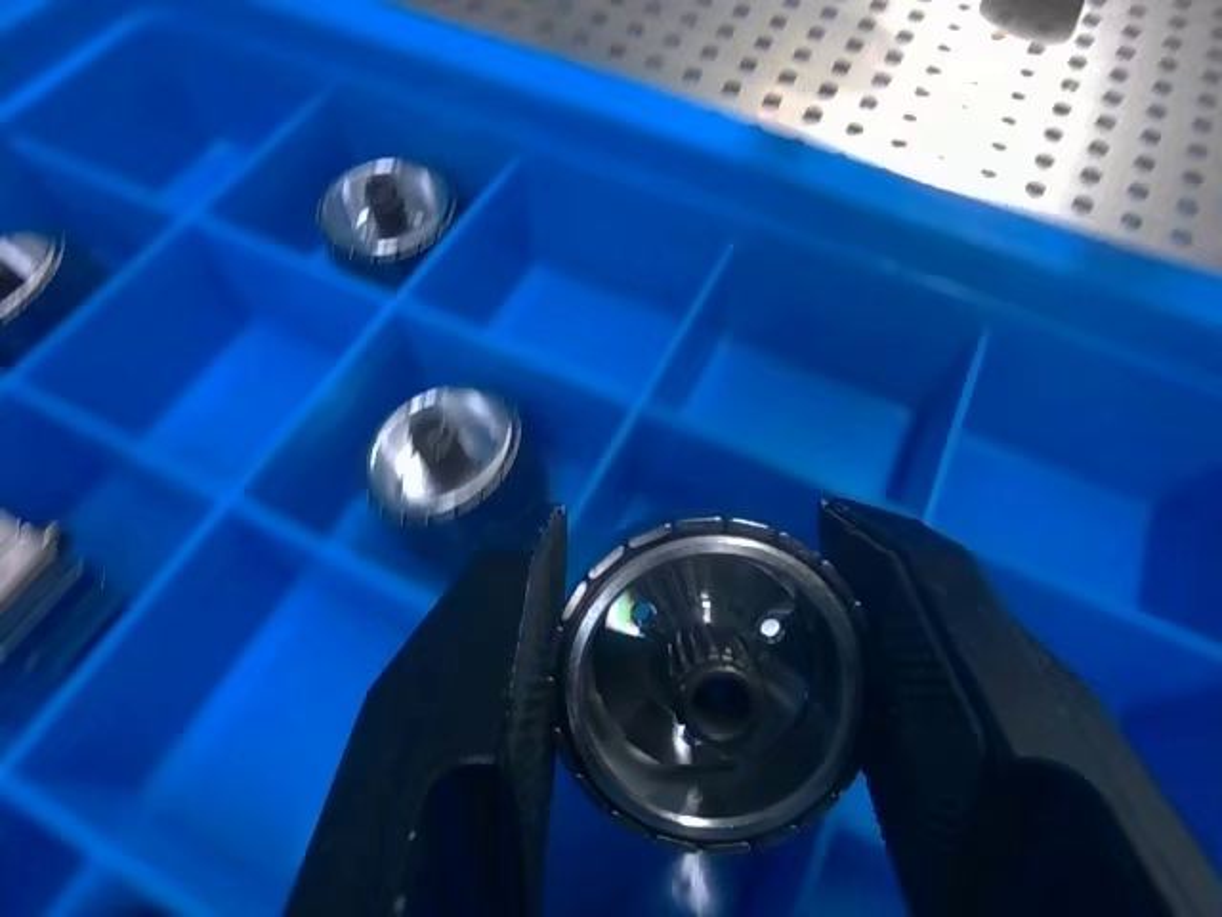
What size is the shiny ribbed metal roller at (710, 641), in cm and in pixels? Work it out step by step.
Actual size ≈ 3.4 cm
Edge pixels: (710, 520), (710, 849)
Size in the image = 849 - 520 = 329 px
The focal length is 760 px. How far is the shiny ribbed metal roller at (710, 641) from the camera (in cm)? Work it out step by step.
Depth = focal length × actual size / size in the image = 760 × 3.4 / 329 = 7.9 cm
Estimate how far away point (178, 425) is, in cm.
17.7
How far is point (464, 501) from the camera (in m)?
0.149
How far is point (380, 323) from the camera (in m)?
0.157
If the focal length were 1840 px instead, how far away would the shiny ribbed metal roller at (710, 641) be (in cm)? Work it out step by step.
Depth = focal length × actual size / size in the image = 1840 × 3.4 / 329 = 19.0 cm
